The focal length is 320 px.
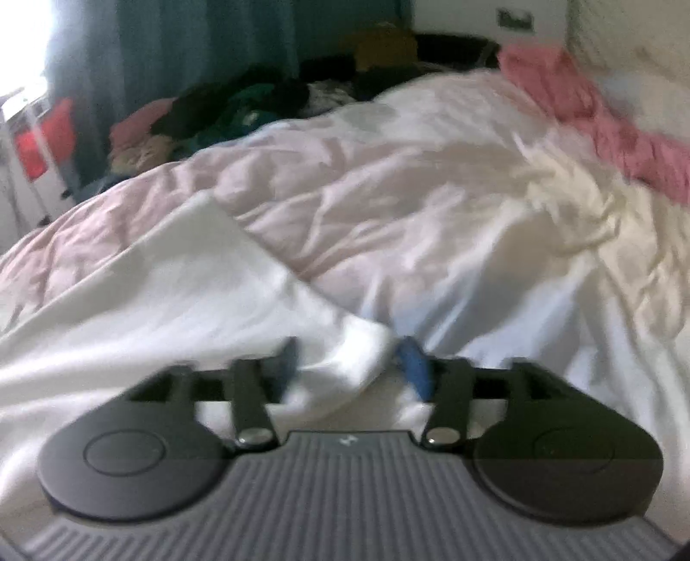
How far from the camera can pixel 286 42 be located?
1028 mm

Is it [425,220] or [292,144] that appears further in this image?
[292,144]

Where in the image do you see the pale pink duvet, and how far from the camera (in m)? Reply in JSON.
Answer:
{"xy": [388, 194], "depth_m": 0.311}

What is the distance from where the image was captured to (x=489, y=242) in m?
0.238

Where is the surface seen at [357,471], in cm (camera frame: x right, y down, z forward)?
(0.1, 3.4, 4.7)

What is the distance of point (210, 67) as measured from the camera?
96.7cm

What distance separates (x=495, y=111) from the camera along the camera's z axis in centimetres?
39.4

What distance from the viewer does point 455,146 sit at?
0.339 metres

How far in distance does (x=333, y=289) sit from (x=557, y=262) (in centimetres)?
17.4

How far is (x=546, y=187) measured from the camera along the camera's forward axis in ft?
0.896

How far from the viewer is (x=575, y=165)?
29.4cm

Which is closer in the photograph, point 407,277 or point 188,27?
point 407,277

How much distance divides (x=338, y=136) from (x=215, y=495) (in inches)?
16.59

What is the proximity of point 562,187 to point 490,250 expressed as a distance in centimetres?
13.5

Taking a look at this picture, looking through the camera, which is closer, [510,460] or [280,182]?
[510,460]

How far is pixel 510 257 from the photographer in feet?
0.730

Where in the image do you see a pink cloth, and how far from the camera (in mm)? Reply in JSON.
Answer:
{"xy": [604, 121], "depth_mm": 358}

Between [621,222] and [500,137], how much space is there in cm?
18.4

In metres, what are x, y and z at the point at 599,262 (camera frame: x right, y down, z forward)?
(0.198, -0.007, 0.199)
